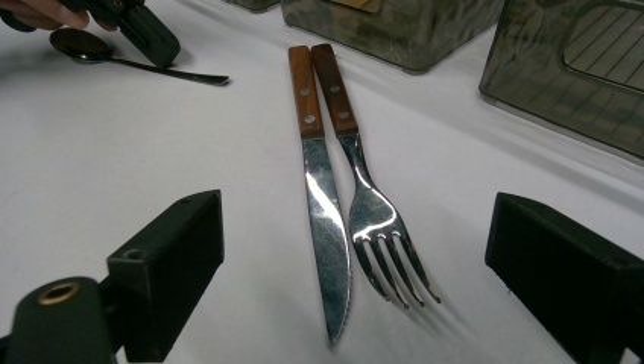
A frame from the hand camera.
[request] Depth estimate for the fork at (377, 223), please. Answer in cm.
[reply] around 14.5 cm
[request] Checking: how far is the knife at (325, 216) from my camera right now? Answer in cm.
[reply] around 15.1 cm
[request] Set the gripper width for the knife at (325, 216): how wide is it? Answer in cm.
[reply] around 1.5 cm
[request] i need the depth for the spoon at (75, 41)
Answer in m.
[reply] around 0.286 m
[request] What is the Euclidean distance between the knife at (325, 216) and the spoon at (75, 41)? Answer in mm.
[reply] around 291 mm
